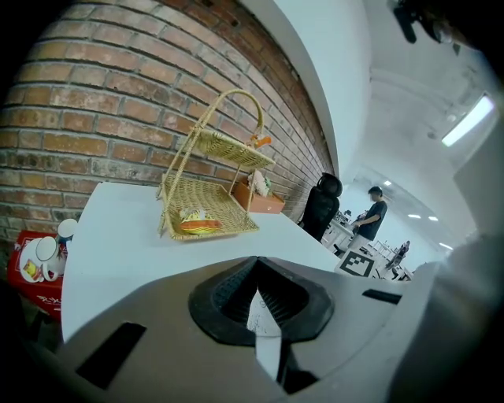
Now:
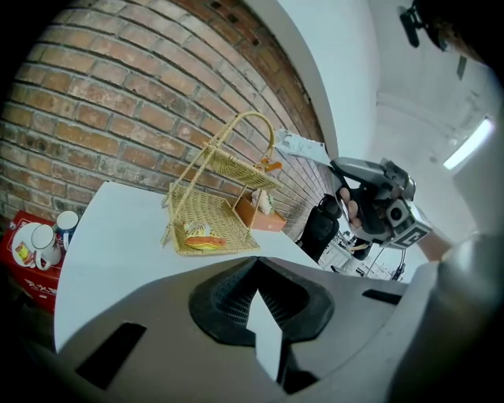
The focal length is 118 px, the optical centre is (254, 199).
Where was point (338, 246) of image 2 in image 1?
[340, 225]
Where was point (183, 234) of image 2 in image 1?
[179, 221]
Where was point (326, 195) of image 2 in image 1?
[324, 174]
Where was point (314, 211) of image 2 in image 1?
[313, 191]
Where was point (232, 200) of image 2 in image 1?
[228, 185]
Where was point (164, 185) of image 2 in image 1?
[158, 177]
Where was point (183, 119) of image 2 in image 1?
[167, 108]
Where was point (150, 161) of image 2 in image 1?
[140, 155]
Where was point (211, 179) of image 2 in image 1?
[204, 166]
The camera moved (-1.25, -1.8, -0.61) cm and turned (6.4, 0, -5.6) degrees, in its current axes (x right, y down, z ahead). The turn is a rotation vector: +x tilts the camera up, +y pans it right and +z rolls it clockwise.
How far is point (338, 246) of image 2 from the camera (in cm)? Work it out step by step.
Match in image 1: (340, 225)
Lens distortion: too large to triangulate
Estimated depth: about 142.3 cm
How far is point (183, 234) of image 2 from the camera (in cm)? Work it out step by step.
Match in image 1: (179, 221)
Lens distortion: too large to triangulate
Estimated depth: about 23.5 cm
